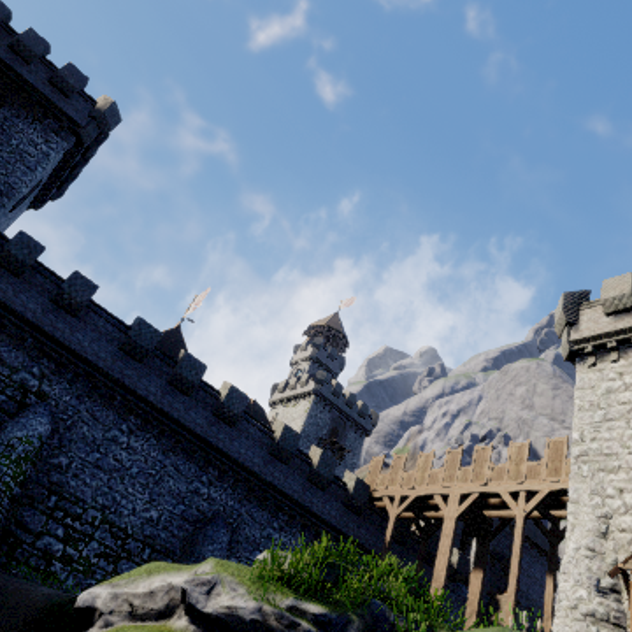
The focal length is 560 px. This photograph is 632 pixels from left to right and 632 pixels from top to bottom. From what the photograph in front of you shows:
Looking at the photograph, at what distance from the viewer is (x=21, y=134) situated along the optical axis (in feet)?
96.9

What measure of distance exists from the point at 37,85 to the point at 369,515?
31479 mm

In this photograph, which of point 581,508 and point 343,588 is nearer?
point 343,588

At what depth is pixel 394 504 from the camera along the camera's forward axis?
3293cm

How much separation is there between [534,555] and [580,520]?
85.9 feet

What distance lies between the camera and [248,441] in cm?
3123

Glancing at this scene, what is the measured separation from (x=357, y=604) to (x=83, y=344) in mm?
19760

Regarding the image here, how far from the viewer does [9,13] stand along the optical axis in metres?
29.7

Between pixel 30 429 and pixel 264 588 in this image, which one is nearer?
pixel 264 588

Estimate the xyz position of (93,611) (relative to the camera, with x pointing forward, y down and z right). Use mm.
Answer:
(11931, 5872, -4471)

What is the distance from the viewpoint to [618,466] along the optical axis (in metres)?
21.0

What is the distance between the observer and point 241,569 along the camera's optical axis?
12.0 metres

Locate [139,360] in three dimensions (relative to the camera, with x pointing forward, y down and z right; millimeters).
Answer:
(28106, 2078, -8727)

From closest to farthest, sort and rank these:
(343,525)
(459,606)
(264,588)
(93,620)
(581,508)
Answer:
(264,588)
(93,620)
(581,508)
(343,525)
(459,606)

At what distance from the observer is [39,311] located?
2589 cm

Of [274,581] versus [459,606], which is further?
[459,606]

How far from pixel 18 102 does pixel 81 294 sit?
39.8ft

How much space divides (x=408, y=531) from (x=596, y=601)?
729 inches

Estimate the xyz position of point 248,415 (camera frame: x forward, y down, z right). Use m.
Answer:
(31.68, 5.32, -3.75)

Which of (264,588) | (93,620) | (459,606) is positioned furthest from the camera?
(459,606)

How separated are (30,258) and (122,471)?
10715 millimetres

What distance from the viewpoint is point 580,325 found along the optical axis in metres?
25.6

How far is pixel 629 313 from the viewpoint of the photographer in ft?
78.7
